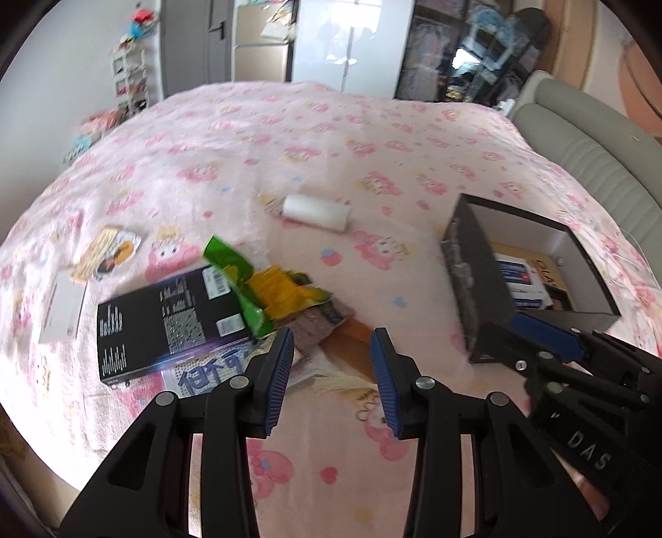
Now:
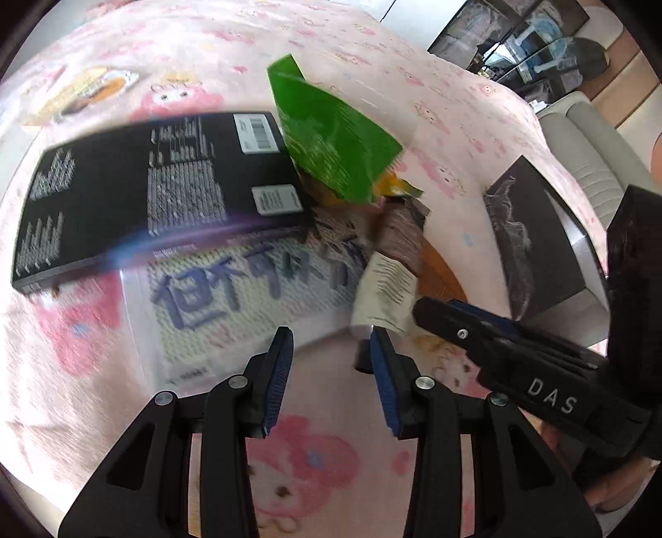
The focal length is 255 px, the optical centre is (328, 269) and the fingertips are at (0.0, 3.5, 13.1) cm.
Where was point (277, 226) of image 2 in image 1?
[235, 339]
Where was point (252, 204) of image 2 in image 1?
[217, 331]
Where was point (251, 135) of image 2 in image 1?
[213, 284]
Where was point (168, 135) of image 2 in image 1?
[169, 294]
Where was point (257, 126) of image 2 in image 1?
[217, 276]
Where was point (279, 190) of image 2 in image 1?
[231, 319]
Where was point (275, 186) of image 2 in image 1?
[229, 317]
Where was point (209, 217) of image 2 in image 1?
[197, 342]
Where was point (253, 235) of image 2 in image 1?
[223, 346]
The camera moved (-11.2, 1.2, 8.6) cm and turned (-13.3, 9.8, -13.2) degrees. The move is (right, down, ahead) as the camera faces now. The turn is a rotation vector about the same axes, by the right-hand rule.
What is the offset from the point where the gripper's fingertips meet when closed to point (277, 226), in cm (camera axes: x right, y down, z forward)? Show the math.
Same point in image 1: (235, 339)
Lens distortion: too large to triangulate
Depth by eye ~ 13.0 cm
Right of the camera = (x - centre x) * depth / focal length = (277 - 328) * 13.0 / 255 = -2.6 cm
Down from the camera = (y - centre y) * depth / focal length = (226 - 269) * 13.0 / 255 = -2.2 cm
From the fingertips = (right, down, depth) - fingertips = (-2.6, -2.2, 13.0) - (0.0, 3.5, 13.1) = (-2.6, -5.7, -0.1) cm
Would the fingertips close on that exact spot? no
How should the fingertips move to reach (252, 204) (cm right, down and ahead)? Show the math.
Same point in image 1: (217, 331)
Lens distortion: too large to triangulate
Depth by eye ~ 12.4 cm
Right of the camera ~ -3.9 cm
Down from the camera ~ -3.4 cm
From the fingertips = (right, down, depth) - fingertips = (-3.9, -3.4, 12.4) - (0.0, 3.5, 13.1) = (-3.9, -6.9, -0.7) cm
Would the fingertips close on that exact spot? no
